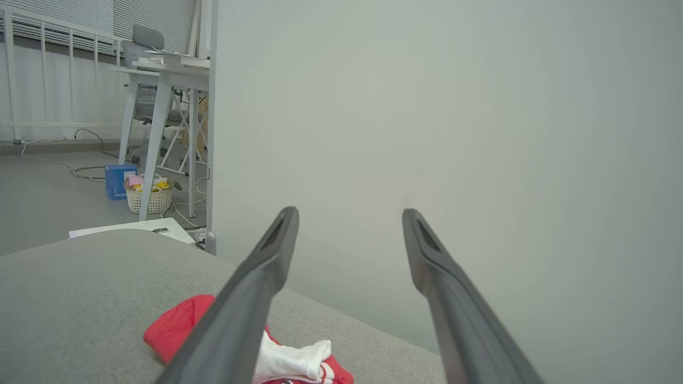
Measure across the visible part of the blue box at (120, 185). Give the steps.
True size ≈ 20.8 cm
Opposite edges: (120, 165), (120, 199)
Size in the image = 199 - 165 = 34 px
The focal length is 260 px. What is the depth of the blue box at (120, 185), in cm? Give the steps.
Distance = focal length · true size / size in the image = 260 · 20.8 / 34 = 159.1 cm
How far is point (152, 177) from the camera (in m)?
1.158
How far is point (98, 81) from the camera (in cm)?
244.5
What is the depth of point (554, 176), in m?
0.422
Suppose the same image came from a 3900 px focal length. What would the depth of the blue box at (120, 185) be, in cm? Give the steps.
Distance = focal length · true size / size in the image = 3900 · 20.8 / 34 = 2385.9 cm
